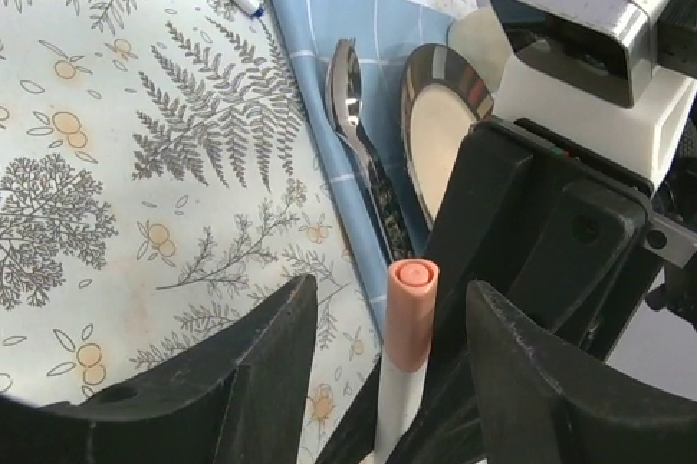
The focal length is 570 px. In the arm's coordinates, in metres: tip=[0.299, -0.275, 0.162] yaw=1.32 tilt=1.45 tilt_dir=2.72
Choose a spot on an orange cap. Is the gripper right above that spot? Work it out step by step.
Orange cap: pixel (411, 279)
Spot straight below the gripper: (94, 361)
Error right in the image ≈ -0.013 m (as if seen from straight overhead; perspective puts the point's pixel right of the landing spot)
Error up in the image ≈ -0.004 m
Image right, in the arm's axes = (cos(yaw), sin(yaw)) = (cos(1.32), sin(1.32)) = (0.248, 0.969)
Image up, in the arm's axes = (-sin(yaw), cos(yaw)) = (-0.969, 0.248)
Move = error right × image right + error up × image up = -0.013 × (0.248, 0.969) + (-0.004) × (-0.969, 0.248) = (0.001, -0.014) m
New position = tip + move = (0.299, -0.275) + (0.001, -0.014) = (0.300, -0.289) m
Length of the move = √(0.001² + (-0.014)²) = 0.014 m
Lined up (within 0.02 m)? 0.014 < 0.02, so yes
